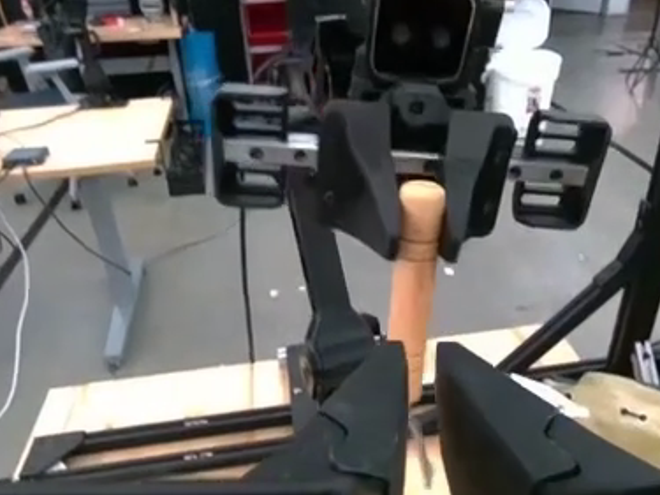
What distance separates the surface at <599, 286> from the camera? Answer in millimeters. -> 627 millimeters
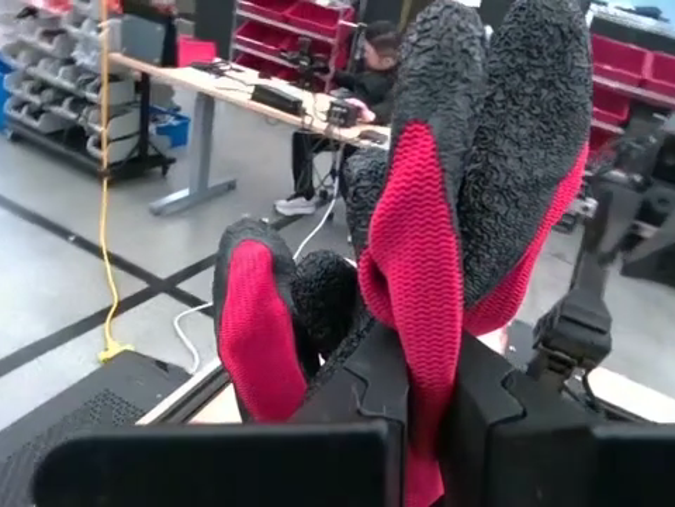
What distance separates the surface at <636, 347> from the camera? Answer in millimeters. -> 2441 millimeters
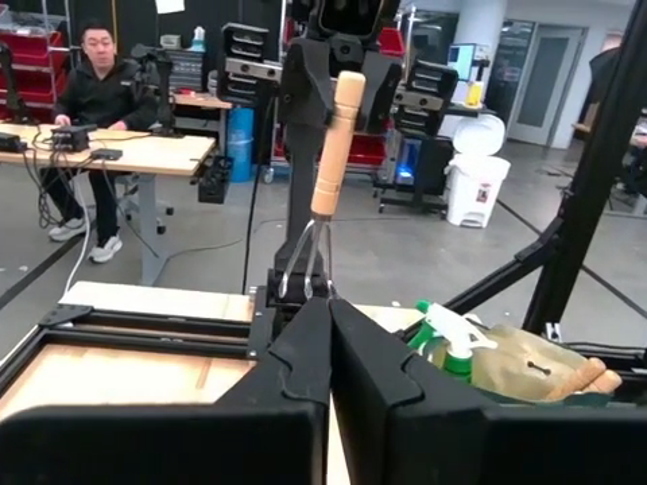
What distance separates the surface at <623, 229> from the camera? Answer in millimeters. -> 4311 millimeters
